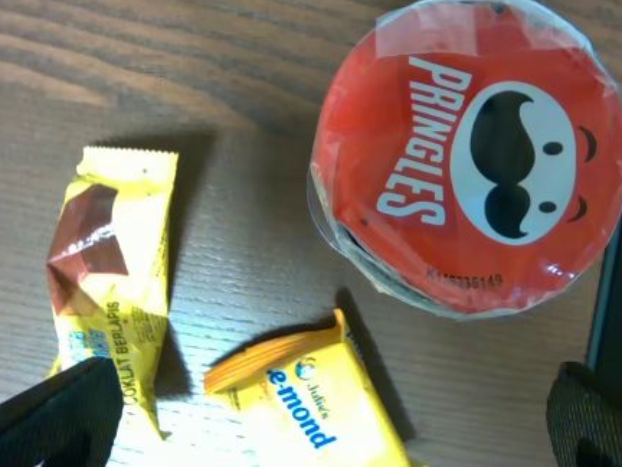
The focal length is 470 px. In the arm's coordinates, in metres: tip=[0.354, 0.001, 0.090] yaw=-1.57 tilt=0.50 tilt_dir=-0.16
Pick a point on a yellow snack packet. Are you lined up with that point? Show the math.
Yellow snack packet: pixel (108, 248)
Where the gripper would land: (308, 309)
Error right in the image ≈ -0.071 m
Error up in the image ≈ 0.025 m
Image right, in the arm's axes = (cos(yaw), sin(yaw)) = (cos(-1.57), sin(-1.57)) = (0.001, -1.000)
Image up, in the arm's axes = (-sin(yaw), cos(yaw)) = (1.000, 0.001)
Move = error right · image right + error up · image up = -0.071 · (0.001, -1.000) + 0.025 · (1.000, 0.001) = (0.025, 0.071) m
Target = tip + move = (0.354, 0.001) + (0.025, 0.071) = (0.379, 0.072) m
Distance to move = √(0.025² + 0.071²) = 0.075 m
Lined up (within 0.02 m)? 0.075 ≥ 0.02, so no
